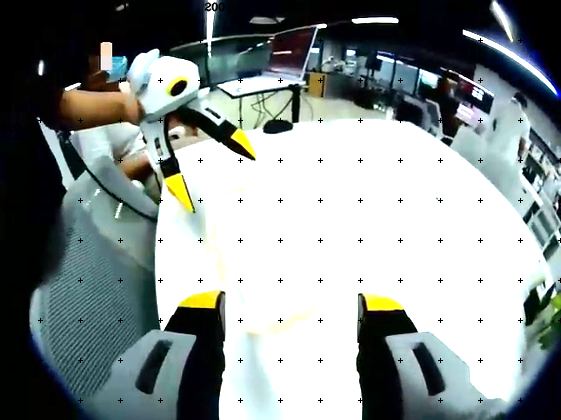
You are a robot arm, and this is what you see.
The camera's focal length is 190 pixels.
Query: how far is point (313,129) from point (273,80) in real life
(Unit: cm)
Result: 27.2 cm
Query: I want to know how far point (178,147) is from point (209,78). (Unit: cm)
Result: 459.6 cm
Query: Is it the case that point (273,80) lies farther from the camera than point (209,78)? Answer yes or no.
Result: no
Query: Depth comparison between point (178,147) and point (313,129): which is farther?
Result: point (178,147)
